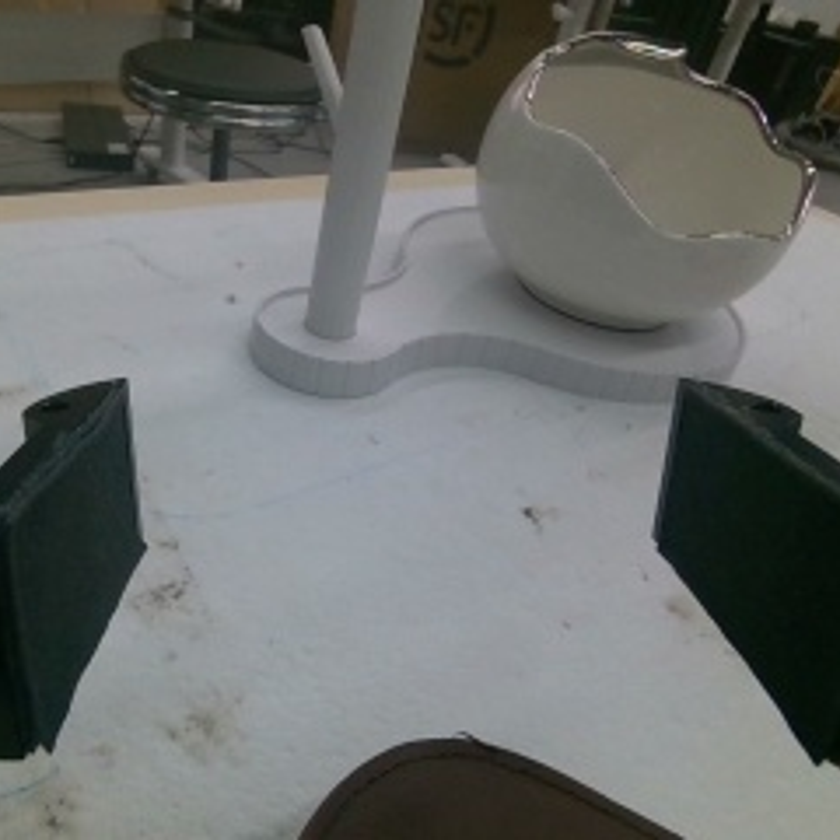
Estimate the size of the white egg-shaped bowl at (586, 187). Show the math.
True size ~ 12.7 cm
Edges: (500, 99), (760, 277)
Size in the image = sqrt((760 - 500)**2 + (277 - 99)**2) = 315 px
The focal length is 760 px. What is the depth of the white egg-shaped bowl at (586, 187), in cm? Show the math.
Distance from the camera = focal length * true size / size in the image = 760 * 12.7 / 315 = 30.6 cm
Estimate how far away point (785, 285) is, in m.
0.460
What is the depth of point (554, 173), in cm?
29.2
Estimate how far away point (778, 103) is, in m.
3.435
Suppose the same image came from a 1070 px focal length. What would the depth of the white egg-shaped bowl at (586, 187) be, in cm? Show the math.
Distance from the camera = focal length * true size / size in the image = 1070 * 12.7 / 315 = 43.1 cm
